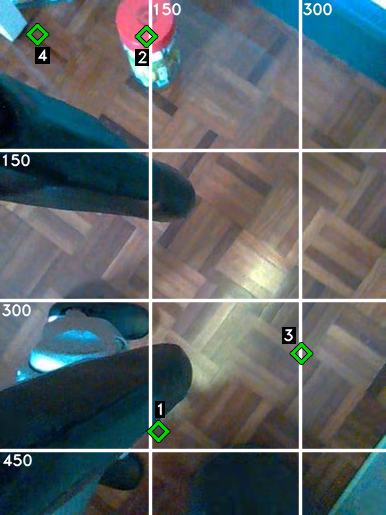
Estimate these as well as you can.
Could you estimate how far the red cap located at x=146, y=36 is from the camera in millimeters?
From where the picture was taken, the red cap located at x=146, y=36 is about 547 millimetres away.
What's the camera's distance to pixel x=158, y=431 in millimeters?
Measured from the camera, pixel x=158, y=431 is 633 millimetres away.
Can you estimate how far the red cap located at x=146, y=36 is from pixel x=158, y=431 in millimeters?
Measured point to point, pixel x=158, y=431 and the red cap located at x=146, y=36 are 711 millimetres apart.
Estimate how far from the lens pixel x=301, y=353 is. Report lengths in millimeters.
From where the picture was taken, pixel x=301, y=353 is about 631 millimetres away.
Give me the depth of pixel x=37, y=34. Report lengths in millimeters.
The camera sees pixel x=37, y=34 at a depth of 681 millimetres.
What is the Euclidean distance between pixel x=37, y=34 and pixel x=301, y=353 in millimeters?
Pixel x=37, y=34 and pixel x=301, y=353 are 843 millimetres apart.
